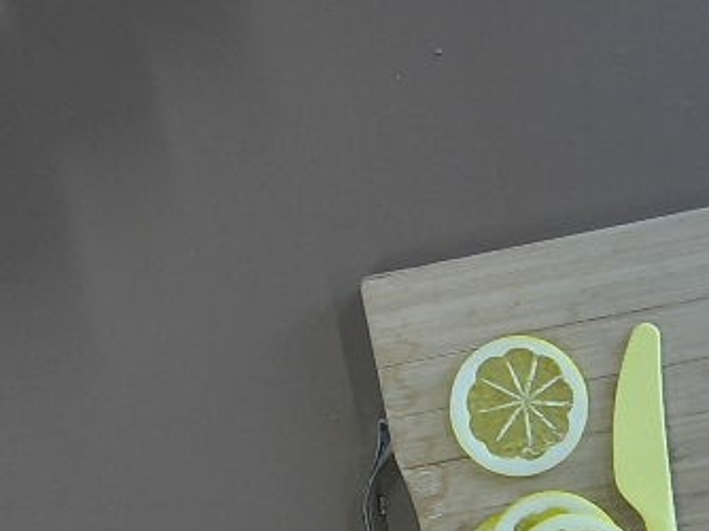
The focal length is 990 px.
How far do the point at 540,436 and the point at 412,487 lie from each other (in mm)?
58

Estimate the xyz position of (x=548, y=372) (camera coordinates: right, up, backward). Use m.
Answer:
(0.083, -0.046, -0.419)

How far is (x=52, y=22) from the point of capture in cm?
47.3

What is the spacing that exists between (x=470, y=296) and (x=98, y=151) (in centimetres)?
18.5

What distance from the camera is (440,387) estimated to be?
1.391 feet

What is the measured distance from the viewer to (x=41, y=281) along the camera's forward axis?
453 millimetres

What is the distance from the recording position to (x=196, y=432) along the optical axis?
0.439m

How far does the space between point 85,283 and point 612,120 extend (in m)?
0.252

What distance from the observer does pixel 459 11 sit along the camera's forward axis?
466mm

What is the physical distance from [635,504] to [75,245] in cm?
27.3

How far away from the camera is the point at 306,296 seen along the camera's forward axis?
447 millimetres

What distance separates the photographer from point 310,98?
462mm

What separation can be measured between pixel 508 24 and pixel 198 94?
14.7 centimetres

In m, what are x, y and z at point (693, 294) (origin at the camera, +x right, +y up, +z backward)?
(0.146, -0.013, -0.427)

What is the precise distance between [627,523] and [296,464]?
14.4 centimetres

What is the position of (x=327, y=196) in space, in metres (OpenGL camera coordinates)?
(-0.012, 0.031, -0.454)

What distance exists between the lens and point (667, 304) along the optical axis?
0.427 meters

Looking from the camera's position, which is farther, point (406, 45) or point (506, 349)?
point (406, 45)

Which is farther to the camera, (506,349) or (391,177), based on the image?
(391,177)

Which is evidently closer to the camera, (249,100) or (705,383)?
(705,383)

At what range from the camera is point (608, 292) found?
0.429m
